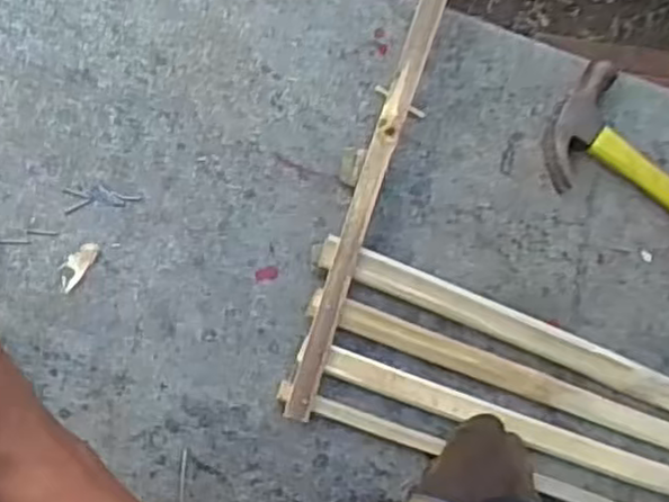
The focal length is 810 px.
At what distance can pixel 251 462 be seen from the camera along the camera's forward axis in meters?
0.592

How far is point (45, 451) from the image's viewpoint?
310mm

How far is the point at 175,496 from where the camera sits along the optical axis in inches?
22.62

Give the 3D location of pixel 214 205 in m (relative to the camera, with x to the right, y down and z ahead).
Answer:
(-0.092, -0.034, 0.614)

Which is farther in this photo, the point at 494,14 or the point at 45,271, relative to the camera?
the point at 494,14

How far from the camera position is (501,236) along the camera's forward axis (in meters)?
0.661

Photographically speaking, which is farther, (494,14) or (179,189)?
(494,14)

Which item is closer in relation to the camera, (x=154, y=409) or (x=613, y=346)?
(x=154, y=409)

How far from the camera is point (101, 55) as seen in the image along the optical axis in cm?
60.7

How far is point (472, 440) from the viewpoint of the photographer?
60.9 centimetres

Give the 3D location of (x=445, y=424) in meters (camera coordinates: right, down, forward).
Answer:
(0.080, 0.130, 0.612)

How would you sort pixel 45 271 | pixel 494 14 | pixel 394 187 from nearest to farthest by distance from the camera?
pixel 45 271
pixel 394 187
pixel 494 14

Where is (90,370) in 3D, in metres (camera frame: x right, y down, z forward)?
(-0.179, 0.088, 0.573)

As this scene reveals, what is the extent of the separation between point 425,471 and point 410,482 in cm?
1.4

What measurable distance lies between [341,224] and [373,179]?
0.040 metres

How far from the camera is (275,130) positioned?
24.94 inches

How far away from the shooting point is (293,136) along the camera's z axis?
25.04 inches

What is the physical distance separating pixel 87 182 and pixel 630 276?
0.429 metres

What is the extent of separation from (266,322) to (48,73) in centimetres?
24.8

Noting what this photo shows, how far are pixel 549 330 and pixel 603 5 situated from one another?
1.774ft

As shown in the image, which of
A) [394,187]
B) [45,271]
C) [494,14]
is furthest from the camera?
[494,14]

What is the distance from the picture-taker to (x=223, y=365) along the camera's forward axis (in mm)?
599

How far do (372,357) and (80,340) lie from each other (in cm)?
22.0
